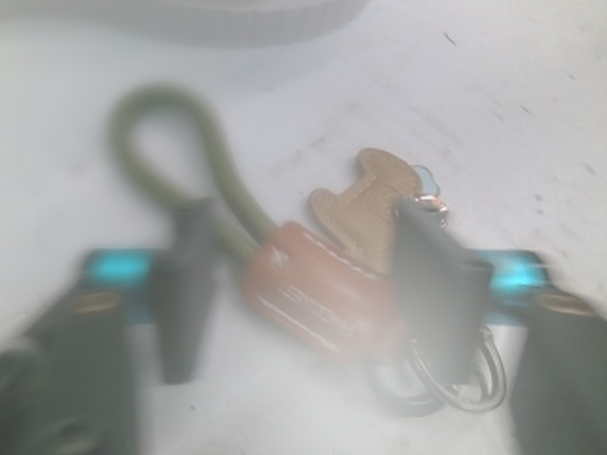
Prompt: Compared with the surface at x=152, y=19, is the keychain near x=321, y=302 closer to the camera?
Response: yes

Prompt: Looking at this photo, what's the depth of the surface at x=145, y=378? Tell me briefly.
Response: About 3.5 inches.

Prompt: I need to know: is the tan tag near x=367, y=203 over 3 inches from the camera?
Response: yes

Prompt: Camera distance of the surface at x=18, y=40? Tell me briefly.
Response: Roughly 5.2 inches from the viewpoint.

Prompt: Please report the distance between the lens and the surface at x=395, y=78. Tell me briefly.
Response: 6.6 inches, roughly.

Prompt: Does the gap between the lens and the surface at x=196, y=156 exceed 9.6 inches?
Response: no

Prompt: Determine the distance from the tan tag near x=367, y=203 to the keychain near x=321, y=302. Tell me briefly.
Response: ~1.6 inches

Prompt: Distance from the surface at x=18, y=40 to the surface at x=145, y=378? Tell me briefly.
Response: I'd say 4.9 inches.

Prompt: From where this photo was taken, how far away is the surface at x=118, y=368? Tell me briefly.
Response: The depth is 2.0 inches.

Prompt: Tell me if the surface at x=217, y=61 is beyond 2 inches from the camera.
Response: yes

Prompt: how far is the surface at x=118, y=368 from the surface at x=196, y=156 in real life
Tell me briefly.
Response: Around 3.4 inches, point to point.

